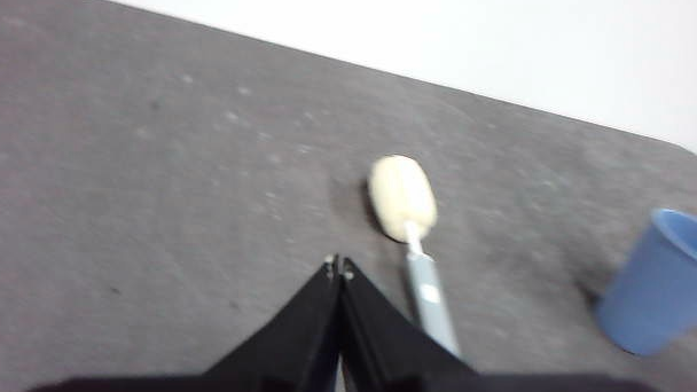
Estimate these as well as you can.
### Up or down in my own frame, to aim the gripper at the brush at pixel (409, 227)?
Down

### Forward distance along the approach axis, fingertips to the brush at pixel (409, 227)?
About 0.28m

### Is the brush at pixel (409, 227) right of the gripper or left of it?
Right

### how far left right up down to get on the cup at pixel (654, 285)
Right: 0.25m and down: 0.16m

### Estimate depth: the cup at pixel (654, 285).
About 0.41m

